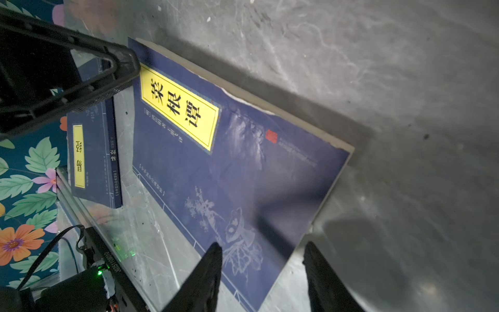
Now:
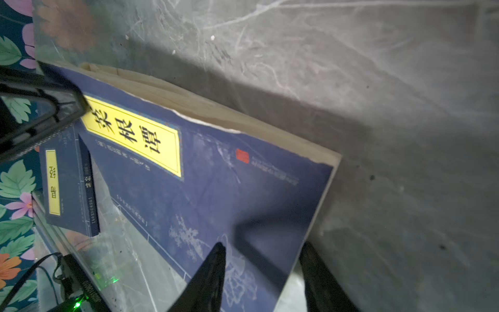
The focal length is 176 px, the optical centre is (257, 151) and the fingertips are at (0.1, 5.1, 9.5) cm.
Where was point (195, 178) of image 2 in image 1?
[223, 153]
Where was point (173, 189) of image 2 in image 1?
[198, 162]
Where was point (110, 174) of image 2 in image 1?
[141, 142]
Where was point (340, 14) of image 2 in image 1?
out of view
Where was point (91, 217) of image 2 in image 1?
[115, 189]
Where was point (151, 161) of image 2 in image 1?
[186, 134]
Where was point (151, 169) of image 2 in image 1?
[184, 141]
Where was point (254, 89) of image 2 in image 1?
[296, 51]
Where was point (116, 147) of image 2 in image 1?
[159, 118]
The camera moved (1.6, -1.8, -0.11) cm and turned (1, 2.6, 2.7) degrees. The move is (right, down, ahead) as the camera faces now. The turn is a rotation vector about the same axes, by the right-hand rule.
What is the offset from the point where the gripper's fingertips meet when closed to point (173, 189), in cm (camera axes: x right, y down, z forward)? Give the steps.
Match in image 1: (198, 162)
Lens distortion: small, but non-square pixels can throw off triangulation
Depth ≈ 12.8 cm
Right of the camera ≈ -6.1 cm
Down from the camera ≈ 2.6 cm
From the fingertips = (right, down, depth) - fingertips = (-6.1, 2.6, 12.8) - (0.1, 5.1, 9.5) = (-6.2, -2.5, 3.3) cm
If I closed now, would that point be between the fingertips? no
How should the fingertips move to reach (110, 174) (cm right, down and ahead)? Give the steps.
Match in image 1: (141, 142)
Lens distortion: small, but non-square pixels can throw off triangulation
Depth ≈ 17.0 cm
Right of the camera ≈ -14.4 cm
Down from the camera ≈ 2.0 cm
From the fingertips = (right, down, depth) - fingertips = (-14.4, 2.0, 17.0) - (0.1, 5.1, 9.5) = (-14.5, -3.1, 7.5) cm
If I closed now, would that point be between the fingertips? no
